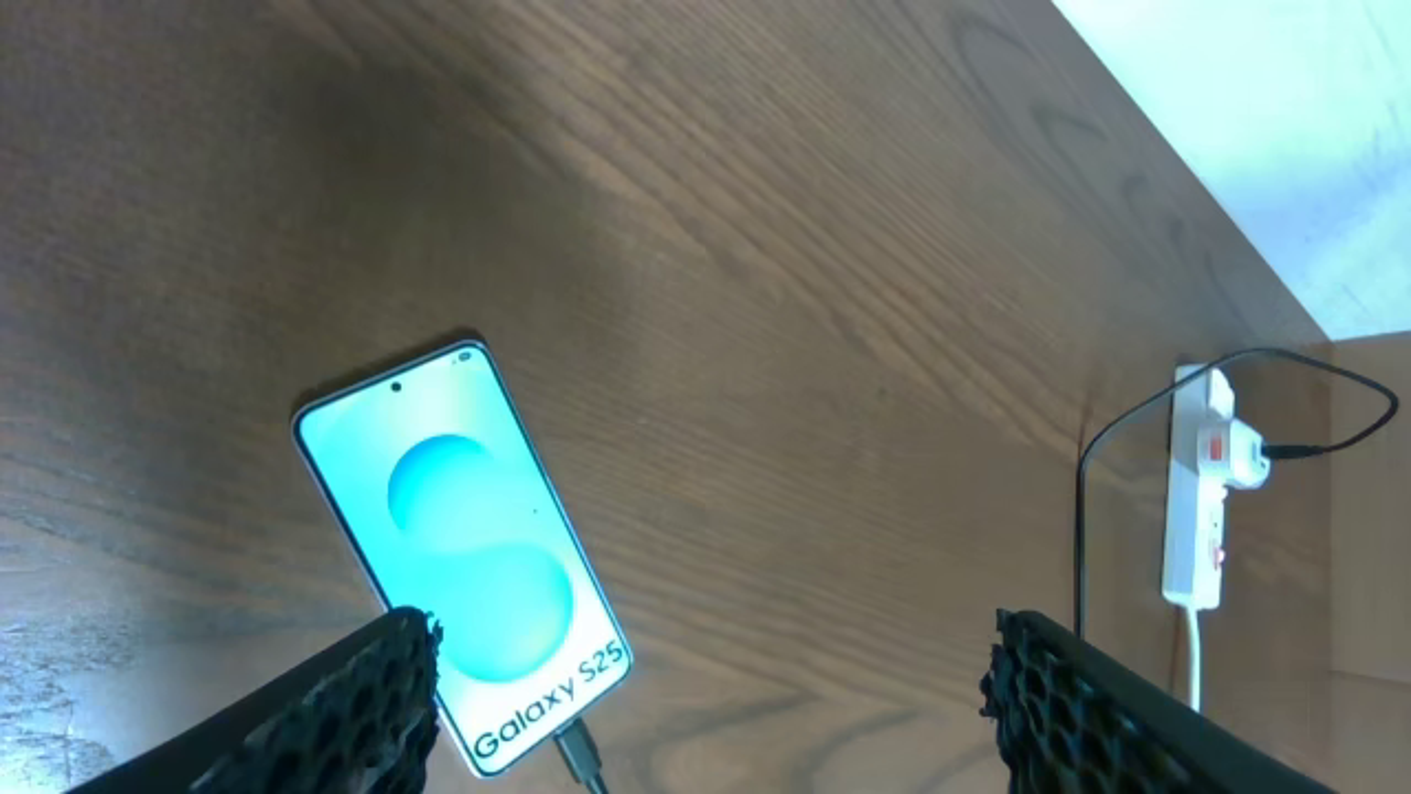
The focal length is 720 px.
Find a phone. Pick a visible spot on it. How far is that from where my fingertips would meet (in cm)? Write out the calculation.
Where the fingertips would meet: pixel (704, 652), depth ~ 9.5 cm
Phone: pixel (419, 453), depth ~ 24.6 cm
Ahead = object depth - fingertip depth = 24.6 - 9.5 = 15.1 cm
Right of the fingertips ~ -9.9 cm
Down from the fingertips ~ -1.5 cm
Distance = sqrt(ahead**2 + right**2 + down**2) = sqrt(15.1**2 + (-9.9)**2 + (-1.5)**2) = 18.1 cm
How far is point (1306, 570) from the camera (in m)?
0.809
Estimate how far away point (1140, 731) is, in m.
0.065
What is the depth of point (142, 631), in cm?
20.5
